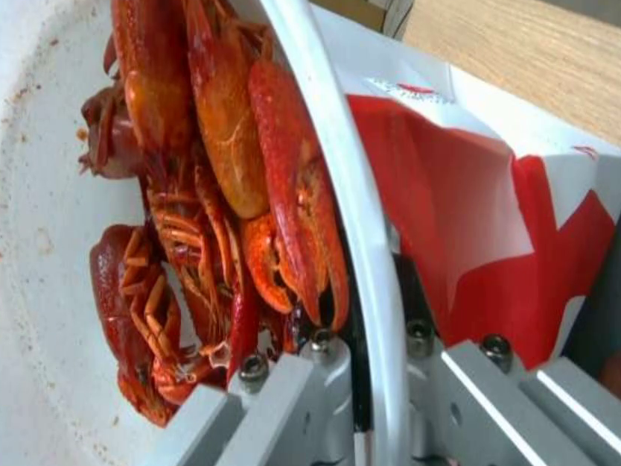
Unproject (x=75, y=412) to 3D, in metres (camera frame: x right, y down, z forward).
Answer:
(-0.124, 0.071, 0.198)

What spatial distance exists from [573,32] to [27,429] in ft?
1.456

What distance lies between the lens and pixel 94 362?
0.197m

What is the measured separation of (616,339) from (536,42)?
0.675 ft

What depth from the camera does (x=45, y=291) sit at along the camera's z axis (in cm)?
19.3

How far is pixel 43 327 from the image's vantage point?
194 mm

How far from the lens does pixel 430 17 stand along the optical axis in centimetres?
43.3

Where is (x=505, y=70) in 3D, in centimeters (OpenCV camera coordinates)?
(19.3, -12.1, 35.0)

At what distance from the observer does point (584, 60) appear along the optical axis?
296 mm

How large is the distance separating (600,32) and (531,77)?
0.182 feet

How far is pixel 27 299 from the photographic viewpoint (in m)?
0.192

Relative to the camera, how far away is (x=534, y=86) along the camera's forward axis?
12.79 inches

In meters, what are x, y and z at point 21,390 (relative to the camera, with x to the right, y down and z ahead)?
(-0.149, 0.061, 0.194)

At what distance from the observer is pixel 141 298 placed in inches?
6.10

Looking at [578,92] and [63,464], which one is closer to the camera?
[63,464]

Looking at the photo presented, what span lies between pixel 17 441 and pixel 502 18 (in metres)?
0.454

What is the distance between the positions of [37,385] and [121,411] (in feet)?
0.146

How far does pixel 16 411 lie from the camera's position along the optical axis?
0.194 m

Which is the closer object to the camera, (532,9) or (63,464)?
(63,464)

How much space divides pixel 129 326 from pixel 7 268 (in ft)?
0.283
